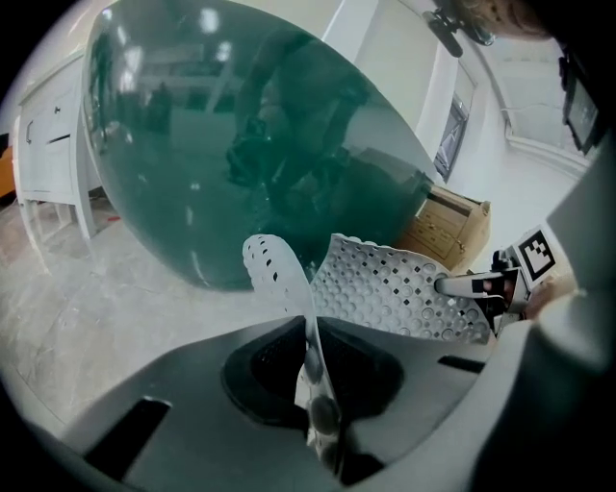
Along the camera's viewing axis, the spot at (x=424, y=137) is 85.8cm out.
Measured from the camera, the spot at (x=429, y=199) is 51.2cm away.
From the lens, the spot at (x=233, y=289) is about 39.3cm away.
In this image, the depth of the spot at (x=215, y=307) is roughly 33.2cm.
